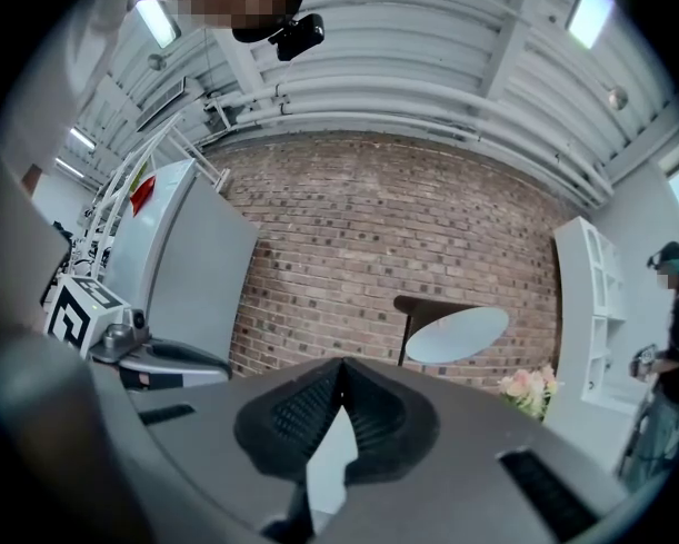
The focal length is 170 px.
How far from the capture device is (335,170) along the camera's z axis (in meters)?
1.05

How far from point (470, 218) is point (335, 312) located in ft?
3.30

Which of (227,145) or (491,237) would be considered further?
(227,145)

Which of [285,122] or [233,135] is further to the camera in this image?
[233,135]

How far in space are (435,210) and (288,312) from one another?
3.410ft

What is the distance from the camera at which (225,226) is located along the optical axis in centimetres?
65.9

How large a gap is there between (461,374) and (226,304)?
126.6 centimetres

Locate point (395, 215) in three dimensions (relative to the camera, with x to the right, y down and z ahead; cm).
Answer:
(32.4, -33.3, 92.5)

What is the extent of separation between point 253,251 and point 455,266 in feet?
3.88

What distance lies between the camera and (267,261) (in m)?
0.95

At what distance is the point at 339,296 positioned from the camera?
858 millimetres

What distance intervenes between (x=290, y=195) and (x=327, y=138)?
0.63 metres

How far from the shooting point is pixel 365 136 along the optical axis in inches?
44.19

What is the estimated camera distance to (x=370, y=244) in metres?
0.90

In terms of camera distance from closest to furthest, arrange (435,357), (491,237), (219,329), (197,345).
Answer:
(435,357), (197,345), (219,329), (491,237)

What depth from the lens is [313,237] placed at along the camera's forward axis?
950 millimetres

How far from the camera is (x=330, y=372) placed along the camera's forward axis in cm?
9.7

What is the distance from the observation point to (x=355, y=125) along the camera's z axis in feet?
3.83

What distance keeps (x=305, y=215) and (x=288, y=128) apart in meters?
1.08

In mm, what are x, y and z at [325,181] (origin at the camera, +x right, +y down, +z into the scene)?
(-98, -600, 1037)

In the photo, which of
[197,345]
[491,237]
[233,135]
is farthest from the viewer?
[233,135]

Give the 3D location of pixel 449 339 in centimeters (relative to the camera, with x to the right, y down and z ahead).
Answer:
(14.9, 9.3, 19.4)
